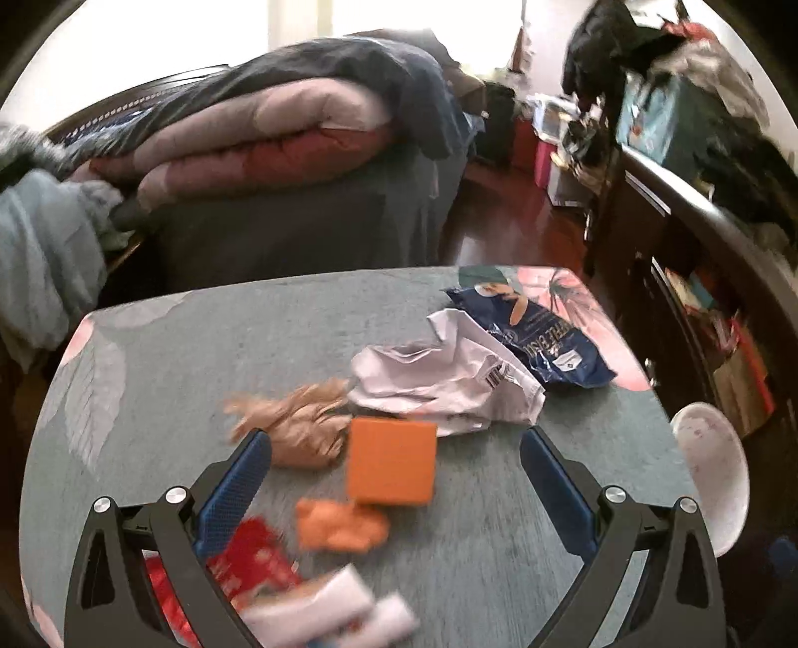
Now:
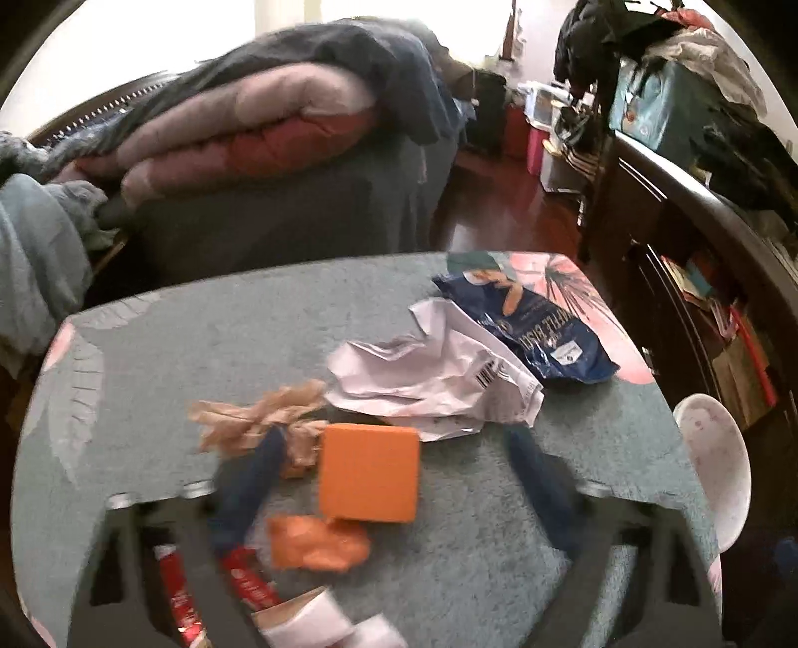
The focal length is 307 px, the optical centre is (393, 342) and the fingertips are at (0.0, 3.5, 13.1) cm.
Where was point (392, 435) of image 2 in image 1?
[413, 429]
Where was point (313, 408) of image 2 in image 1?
[337, 405]
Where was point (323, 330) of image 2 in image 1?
[343, 336]
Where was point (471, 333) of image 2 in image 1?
[481, 340]
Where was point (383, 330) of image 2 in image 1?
[399, 336]
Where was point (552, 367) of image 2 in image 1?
[554, 372]
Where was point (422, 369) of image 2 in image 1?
[435, 372]
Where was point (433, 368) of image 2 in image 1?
[445, 371]
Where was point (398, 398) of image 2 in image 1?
[414, 396]
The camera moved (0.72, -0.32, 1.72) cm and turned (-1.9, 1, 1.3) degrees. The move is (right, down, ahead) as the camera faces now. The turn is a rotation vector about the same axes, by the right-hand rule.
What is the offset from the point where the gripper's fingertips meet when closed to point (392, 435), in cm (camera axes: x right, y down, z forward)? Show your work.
Match in image 1: (413, 429)
Lens distortion: small
Without the rotation = (413, 429) rotated by (1.9, -1, -1.3) degrees = (409, 418)
Disparity in x = 409 - 392 = 17 px
Pixels from centre = 409 - 393 = 16 px
Depth = (focal length × move right - pixels from centre × move ahead) / disparity = (307 × 0.72 - 16 × 1.72) / 17 = (221.04 - 27.52) / 17 = 193.52 / 17 = 11.4 cm
Right of the camera ≈ 0.0 cm
Down from the camera ≈ 3.6 cm
Offset = (right, down, depth) - fingertips = (0.0, 3.6, 11.4) - (0.0, 3.5, 13.1) = (0.0, 0.1, -1.7) cm
Between the fingers? yes
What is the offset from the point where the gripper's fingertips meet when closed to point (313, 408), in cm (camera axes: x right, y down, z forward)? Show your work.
Match in image 1: (337, 405)
Lens distortion: too large to triangulate
Depth by eye ≈ 14.2 cm
Right of the camera ≈ -3.8 cm
Down from the camera ≈ 3.2 cm
Offset = (right, down, depth) - fingertips = (-3.8, 3.2, 14.2) - (0.0, 3.5, 13.1) = (-3.8, -0.3, 1.1) cm
Between the fingers? maybe
